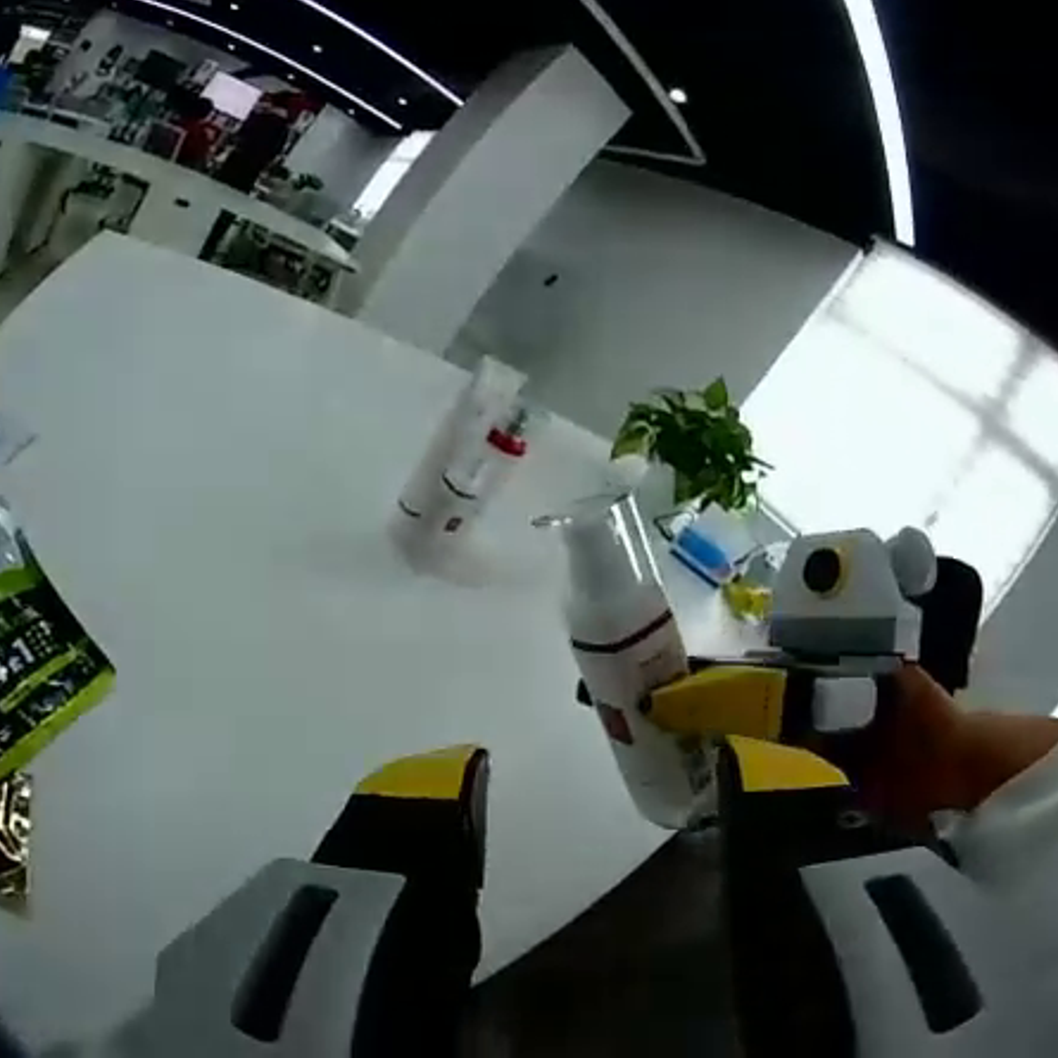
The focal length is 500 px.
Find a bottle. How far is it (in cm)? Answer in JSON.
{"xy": [624, 628], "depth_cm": 14.6}
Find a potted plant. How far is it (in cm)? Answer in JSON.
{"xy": [693, 433], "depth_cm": 119.9}
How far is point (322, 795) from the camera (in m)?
0.191
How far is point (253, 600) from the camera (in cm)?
25.8
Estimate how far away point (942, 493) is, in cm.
214.6
